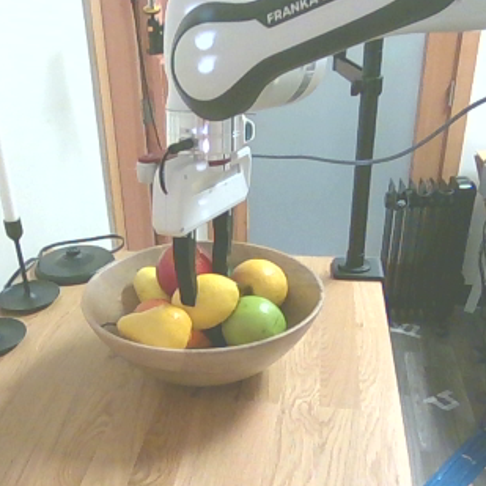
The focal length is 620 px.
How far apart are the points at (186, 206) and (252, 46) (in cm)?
19.2
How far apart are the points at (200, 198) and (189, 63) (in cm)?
17.7
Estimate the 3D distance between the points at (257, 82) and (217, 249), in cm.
30.0
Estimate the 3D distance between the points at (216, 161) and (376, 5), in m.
0.265
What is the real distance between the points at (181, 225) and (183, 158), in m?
0.075
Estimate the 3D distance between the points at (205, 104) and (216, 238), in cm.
26.3
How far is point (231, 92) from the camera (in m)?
0.541
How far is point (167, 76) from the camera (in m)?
0.678
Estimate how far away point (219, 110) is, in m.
0.560
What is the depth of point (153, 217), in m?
0.672
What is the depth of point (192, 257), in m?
0.720
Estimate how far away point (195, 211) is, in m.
0.691
